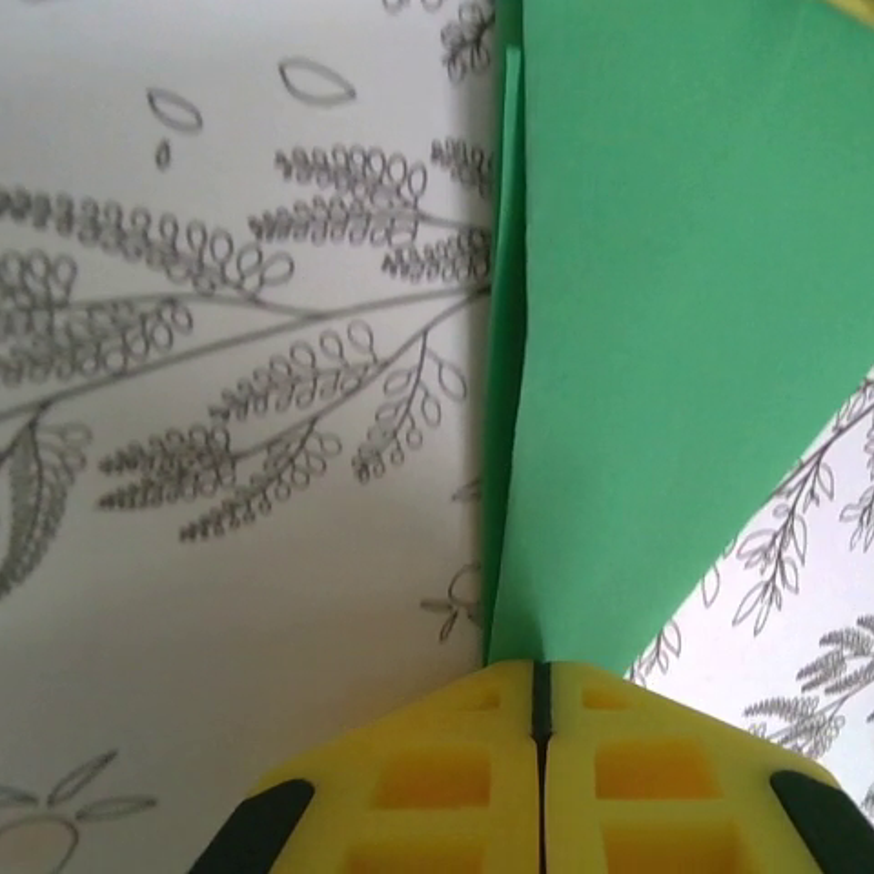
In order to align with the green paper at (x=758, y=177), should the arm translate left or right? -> right
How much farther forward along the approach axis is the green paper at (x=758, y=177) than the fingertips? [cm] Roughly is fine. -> 3
